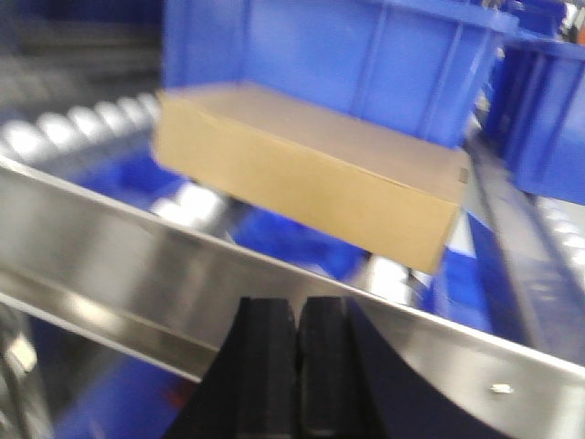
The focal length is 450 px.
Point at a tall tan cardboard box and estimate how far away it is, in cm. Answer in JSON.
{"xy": [375, 187], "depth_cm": 31.7}
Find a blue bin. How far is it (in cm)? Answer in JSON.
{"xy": [403, 66], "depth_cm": 44.8}
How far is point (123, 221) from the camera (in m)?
0.265
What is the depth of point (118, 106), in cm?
54.1
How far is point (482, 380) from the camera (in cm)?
23.2
